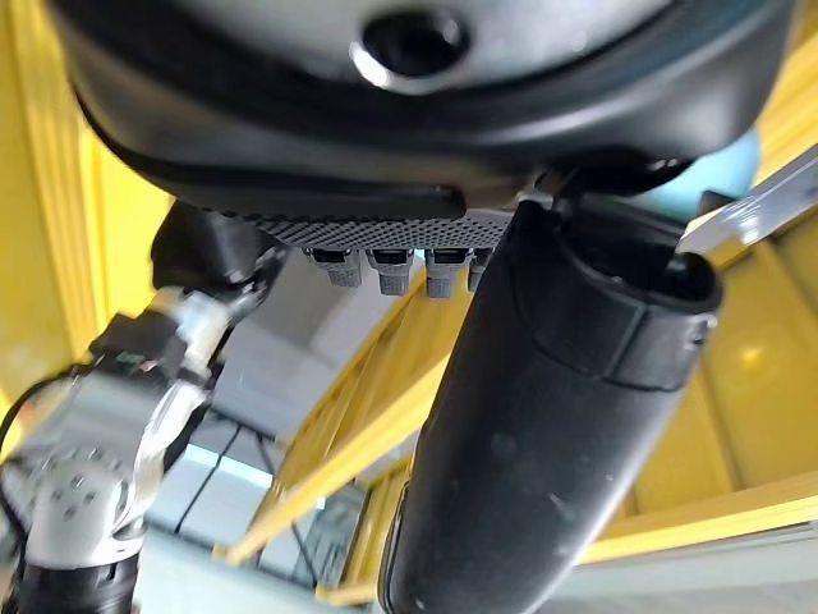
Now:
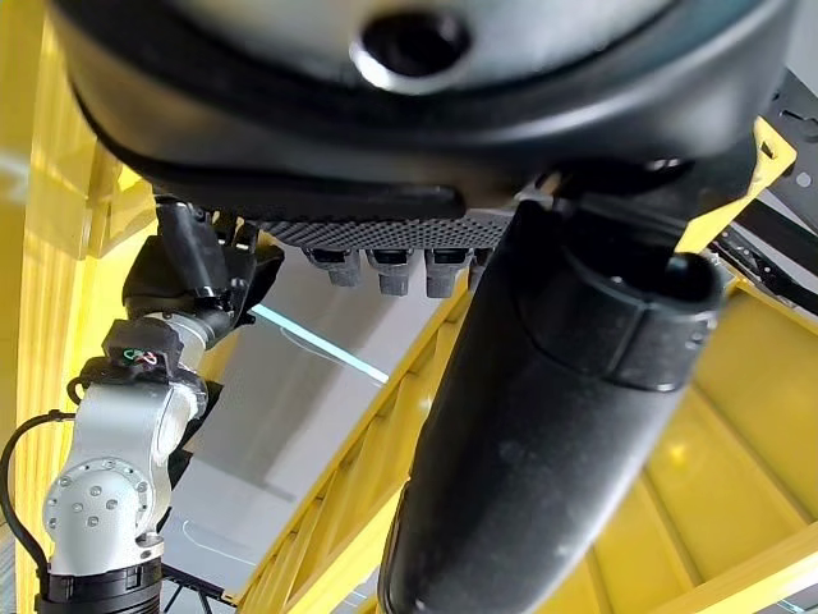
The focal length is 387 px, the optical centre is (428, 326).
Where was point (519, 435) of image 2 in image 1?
on the gripper
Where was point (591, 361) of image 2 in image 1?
on the gripper
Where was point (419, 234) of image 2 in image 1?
on the gripper
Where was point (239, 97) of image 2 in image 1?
on the gripper
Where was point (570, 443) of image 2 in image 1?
on the gripper
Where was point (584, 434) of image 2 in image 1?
on the gripper
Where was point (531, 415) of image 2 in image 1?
on the gripper
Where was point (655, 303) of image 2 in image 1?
on the gripper
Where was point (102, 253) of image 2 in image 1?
hidden
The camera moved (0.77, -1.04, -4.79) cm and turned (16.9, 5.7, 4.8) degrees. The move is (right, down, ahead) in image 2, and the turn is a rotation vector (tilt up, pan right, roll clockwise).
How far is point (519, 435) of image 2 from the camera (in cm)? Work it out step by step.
Same point in image 1: it moves with the camera, so can't triangulate
Depth ≈ 6.7 cm
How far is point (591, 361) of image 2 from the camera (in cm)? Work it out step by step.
Same point in image 1: it moves with the camera, so can't triangulate
Depth ≈ 5.8 cm
